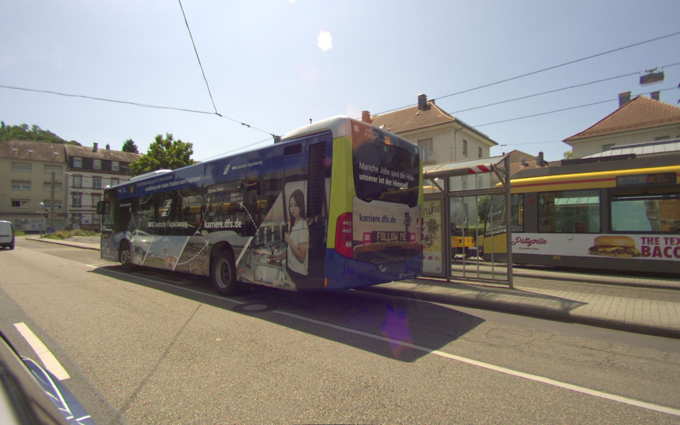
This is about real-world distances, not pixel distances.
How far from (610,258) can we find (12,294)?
14.8 meters

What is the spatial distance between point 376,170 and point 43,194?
7520 centimetres

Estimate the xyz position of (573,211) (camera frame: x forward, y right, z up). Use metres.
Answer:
(10.51, 7.11, 0.00)

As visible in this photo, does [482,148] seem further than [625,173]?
Yes

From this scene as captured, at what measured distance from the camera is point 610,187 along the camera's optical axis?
390 inches

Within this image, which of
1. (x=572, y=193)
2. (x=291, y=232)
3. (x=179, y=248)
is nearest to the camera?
(x=291, y=232)

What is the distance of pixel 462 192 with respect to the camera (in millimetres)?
8072

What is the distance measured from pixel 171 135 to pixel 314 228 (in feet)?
144

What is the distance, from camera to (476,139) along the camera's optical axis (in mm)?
35193

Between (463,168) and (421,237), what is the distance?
1640 mm

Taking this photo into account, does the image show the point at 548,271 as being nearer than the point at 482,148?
Yes

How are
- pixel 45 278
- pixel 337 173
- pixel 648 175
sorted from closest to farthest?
pixel 337 173, pixel 648 175, pixel 45 278

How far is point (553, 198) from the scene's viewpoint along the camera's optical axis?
42.3 ft

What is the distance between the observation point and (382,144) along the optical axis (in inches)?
233

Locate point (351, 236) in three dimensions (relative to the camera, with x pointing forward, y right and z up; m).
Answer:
(5.31, 0.26, -0.37)

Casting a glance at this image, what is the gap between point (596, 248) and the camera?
10.0 metres

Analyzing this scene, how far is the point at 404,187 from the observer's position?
6.38 metres

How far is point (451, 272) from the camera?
821cm

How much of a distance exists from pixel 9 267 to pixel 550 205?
20.2 m

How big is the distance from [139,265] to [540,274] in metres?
11.4

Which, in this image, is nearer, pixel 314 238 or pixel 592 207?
pixel 314 238

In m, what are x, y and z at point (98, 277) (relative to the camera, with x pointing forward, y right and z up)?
(10.27, -6.86, -1.87)

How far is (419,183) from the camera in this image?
271 inches
